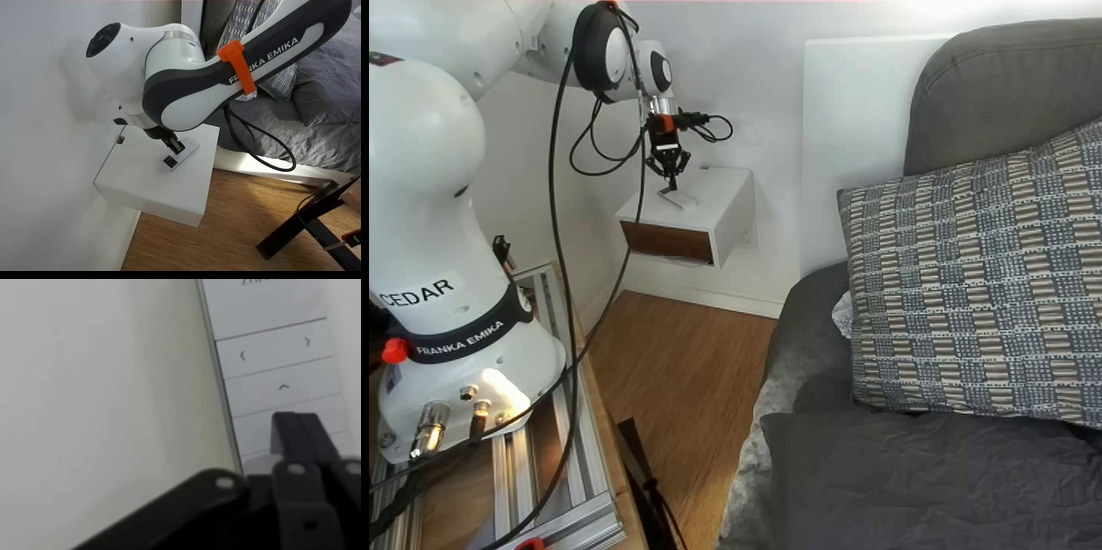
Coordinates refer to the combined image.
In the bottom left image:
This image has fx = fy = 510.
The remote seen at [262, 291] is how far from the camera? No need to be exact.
About 176 millimeters
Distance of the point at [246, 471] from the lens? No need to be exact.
About 180 millimeters
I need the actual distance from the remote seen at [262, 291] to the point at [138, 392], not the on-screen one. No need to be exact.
About 58 millimeters
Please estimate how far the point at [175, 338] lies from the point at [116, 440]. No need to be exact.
About 43 millimeters
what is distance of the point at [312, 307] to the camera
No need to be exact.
About 178 millimeters
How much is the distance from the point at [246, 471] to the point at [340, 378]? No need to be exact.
About 54 millimeters
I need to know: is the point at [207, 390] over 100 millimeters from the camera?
Yes
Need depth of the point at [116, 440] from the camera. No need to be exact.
About 189 millimeters
